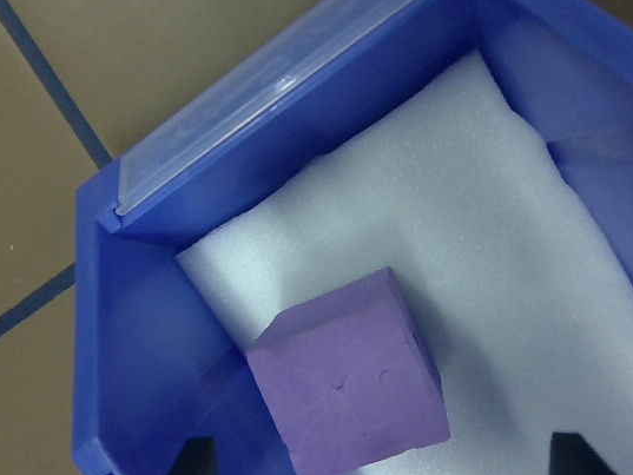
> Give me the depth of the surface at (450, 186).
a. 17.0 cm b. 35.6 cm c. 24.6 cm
c
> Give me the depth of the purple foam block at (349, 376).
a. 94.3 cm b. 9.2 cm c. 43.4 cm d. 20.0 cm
d
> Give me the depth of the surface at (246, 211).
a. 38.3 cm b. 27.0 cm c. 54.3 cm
b
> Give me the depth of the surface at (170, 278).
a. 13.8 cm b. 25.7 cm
b
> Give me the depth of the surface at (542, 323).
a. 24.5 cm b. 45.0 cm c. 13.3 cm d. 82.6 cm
a
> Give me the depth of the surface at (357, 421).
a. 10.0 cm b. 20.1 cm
b
